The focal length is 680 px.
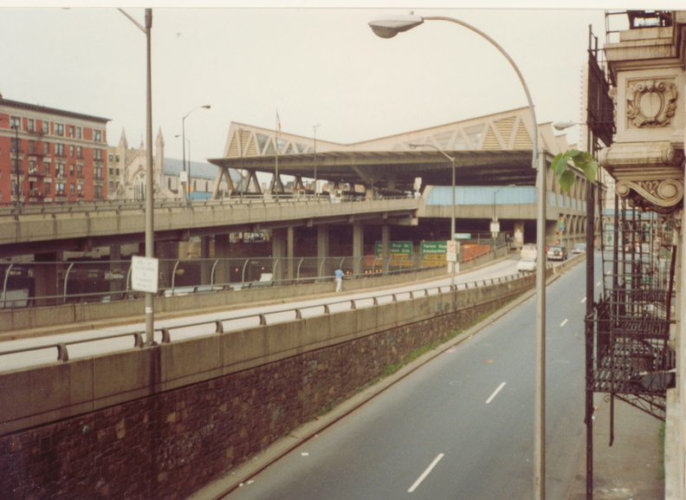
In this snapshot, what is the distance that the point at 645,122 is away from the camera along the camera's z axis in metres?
10.9

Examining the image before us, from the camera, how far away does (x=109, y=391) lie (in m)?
13.1

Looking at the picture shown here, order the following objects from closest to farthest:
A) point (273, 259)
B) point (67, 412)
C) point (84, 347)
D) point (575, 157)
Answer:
point (575, 157) < point (67, 412) < point (84, 347) < point (273, 259)

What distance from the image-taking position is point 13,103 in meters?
43.0

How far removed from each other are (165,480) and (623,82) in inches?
473

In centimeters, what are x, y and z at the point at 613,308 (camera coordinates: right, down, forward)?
(758, 162, 1908)

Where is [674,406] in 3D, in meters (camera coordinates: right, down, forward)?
(6.04, 2.86, 12.42)

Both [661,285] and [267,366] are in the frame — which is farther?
[661,285]

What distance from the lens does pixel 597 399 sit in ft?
82.6

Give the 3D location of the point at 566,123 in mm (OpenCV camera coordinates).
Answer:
(4318, -2439, 13141)

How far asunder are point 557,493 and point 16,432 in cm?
1239

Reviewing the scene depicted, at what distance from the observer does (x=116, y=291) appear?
22.5m

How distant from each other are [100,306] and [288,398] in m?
6.78

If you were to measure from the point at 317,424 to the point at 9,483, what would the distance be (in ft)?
36.9

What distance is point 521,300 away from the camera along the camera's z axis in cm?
4522

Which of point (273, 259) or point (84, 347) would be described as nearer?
point (84, 347)

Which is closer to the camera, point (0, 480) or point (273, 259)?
point (0, 480)

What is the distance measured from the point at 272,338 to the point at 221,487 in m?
4.33

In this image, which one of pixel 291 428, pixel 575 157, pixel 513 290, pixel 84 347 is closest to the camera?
pixel 575 157

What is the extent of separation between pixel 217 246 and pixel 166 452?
35.8 metres

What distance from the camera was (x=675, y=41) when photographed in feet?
32.9

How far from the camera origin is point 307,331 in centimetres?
2100

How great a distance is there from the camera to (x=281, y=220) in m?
53.6
